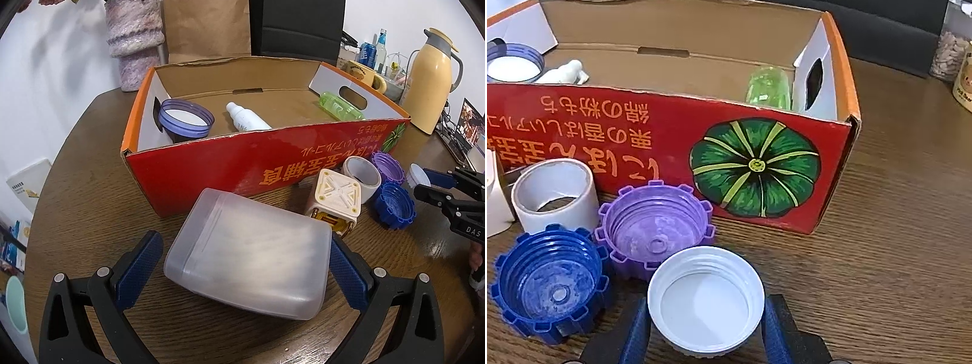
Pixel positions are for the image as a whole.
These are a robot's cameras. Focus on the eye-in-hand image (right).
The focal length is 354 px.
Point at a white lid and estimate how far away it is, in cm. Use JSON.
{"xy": [706, 310], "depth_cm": 11.5}
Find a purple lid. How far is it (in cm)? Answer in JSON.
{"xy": [654, 229], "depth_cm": 16.2}
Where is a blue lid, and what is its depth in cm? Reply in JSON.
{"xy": [550, 287], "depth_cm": 14.6}
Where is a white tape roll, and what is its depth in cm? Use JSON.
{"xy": [553, 191], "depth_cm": 18.5}
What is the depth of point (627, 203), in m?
0.17
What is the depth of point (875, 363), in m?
0.13
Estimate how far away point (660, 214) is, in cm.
16.6
